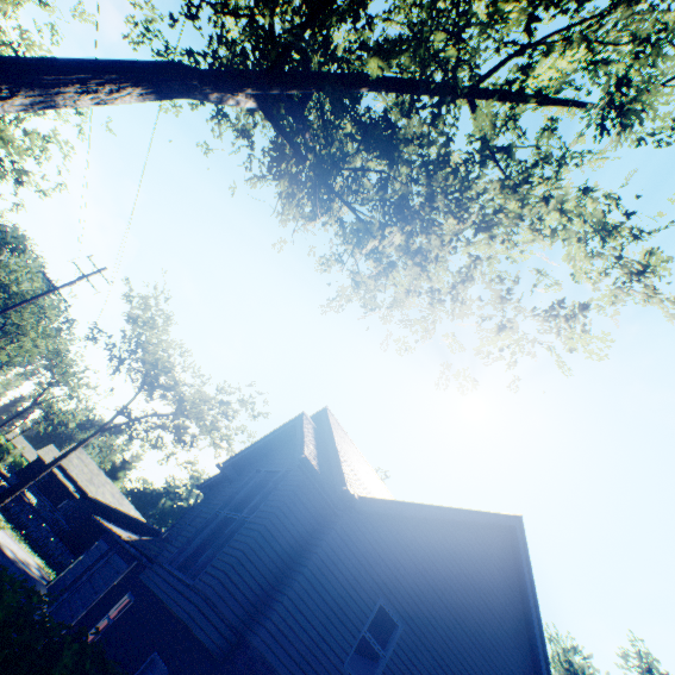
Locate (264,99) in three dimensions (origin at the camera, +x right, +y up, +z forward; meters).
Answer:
(-1.41, 4.58, 7.56)

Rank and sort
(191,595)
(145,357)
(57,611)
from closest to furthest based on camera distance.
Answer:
1. (191,595)
2. (57,611)
3. (145,357)

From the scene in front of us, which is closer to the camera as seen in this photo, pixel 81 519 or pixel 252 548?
pixel 252 548

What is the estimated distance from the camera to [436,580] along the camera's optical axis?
1001cm

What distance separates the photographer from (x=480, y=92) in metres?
8.10

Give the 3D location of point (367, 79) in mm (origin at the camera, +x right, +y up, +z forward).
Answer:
(546, 4757, 7288)

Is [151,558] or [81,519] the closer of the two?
[151,558]

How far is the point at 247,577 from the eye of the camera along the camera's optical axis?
303 inches

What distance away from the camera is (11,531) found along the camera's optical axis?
905 inches

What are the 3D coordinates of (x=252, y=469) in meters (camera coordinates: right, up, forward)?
(-2.72, -4.28, 12.01)

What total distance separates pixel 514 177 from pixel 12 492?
31886mm

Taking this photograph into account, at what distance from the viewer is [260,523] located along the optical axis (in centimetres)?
841

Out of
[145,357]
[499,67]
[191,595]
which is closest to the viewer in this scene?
[191,595]

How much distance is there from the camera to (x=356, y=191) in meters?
11.6

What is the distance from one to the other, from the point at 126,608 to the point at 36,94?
13.6 metres

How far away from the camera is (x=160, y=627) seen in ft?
30.4

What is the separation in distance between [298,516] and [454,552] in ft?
16.7

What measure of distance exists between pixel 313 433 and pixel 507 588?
7.81 metres

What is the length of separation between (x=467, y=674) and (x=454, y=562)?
2.65 metres

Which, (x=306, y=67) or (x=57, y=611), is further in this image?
(x=57, y=611)

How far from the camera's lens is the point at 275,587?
26.2ft

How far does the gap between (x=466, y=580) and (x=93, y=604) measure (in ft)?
42.6

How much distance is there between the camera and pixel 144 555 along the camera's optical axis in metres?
10.8
